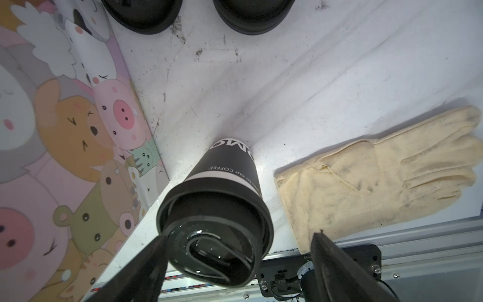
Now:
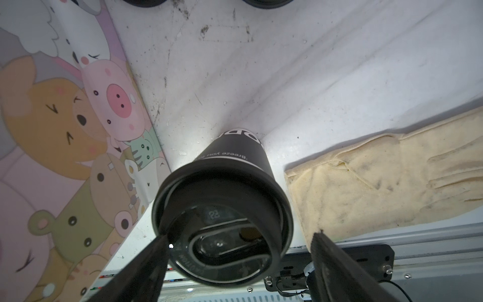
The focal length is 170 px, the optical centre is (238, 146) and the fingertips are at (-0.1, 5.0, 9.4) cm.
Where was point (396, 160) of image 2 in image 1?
[372, 163]
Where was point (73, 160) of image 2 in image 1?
[87, 165]
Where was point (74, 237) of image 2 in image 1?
[86, 232]
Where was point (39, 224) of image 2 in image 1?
[60, 217]
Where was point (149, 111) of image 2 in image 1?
[150, 123]
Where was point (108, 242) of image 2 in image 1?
[113, 240]
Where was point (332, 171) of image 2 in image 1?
[317, 175]
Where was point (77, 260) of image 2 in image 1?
[88, 252]
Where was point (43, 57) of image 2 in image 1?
[65, 79]
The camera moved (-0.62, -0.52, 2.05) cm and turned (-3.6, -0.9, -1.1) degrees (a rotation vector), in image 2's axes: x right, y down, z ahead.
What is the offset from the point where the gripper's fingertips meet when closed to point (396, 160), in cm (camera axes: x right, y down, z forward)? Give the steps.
In image 1: (372, 163)
Lens distortion: small
With the camera's turn undone = (372, 163) rotated by (3.6, 0.9, 1.1) degrees = (375, 155)
Parallax in x = 375 - 396 = -21 px
Pixels from centre = 375 - 238 = 137 px
Depth = (focal length * move right - pixels from centre * move ahead) / parallax = (170 * (-0.62) - 137 * 2.05) / (-21) = (-105.4 - 280.85) / (-21) = -386.25 / (-21) = 18.4 cm
Right of the camera = (x - centre x) * depth / focal length = (396 - 238) * 18.4 / 170 = 17.1 cm
Down from the camera = (y - centre y) * depth / focal length = (160 - 146) * 18.4 / 170 = 1.5 cm
Offset = (right, down, depth) - fingertips = (17.1, 1.5, 18.4) - (-0.1, 5.0, 9.4) = (17.2, -3.5, 9.0) cm
Is that point where the fingertips would close? no
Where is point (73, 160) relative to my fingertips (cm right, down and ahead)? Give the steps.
In image 1: (87, 165)
Lens distortion: small
With the camera's turn undone = (87, 165) rotated by (3.6, 0.9, 1.1) degrees = (92, 151)
Parallax in x = 92 - 73 = 19 px
Pixels from centre = 92 - 238 = -146 px
Depth = (focal length * move right - pixels from centre * move ahead) / parallax = (170 * (-0.62) - (-146) * 2.05) / 19 = (-105.4 - (-299.3)) / 19 = 193.9 / 19 = 10.2 cm
Right of the camera = (x - centre x) * depth / focal length = (73 - 238) * 10.2 / 170 = -9.9 cm
Down from the camera = (y - centre y) * depth / focal length = (160 - 146) * 10.2 / 170 = 0.8 cm
Offset = (right, down, depth) - fingertips = (-9.9, 0.8, 10.2) - (-0.1, 5.0, 9.4) = (-9.8, -4.2, 0.8) cm
Is that point where the fingertips would close? no
